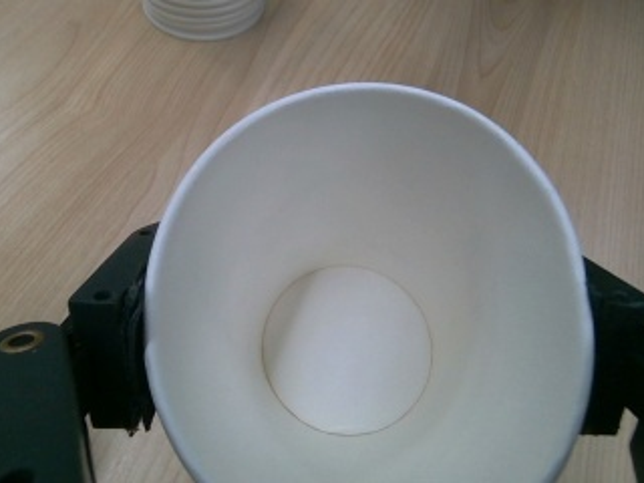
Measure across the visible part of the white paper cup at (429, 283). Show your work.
True size ≈ 7.3 cm
Opposite edges: (147, 283), (582, 283)
Size in the image = 582 - 147 = 435 px
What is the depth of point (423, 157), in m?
0.09
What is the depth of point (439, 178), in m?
0.09
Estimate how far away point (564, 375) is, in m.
0.07
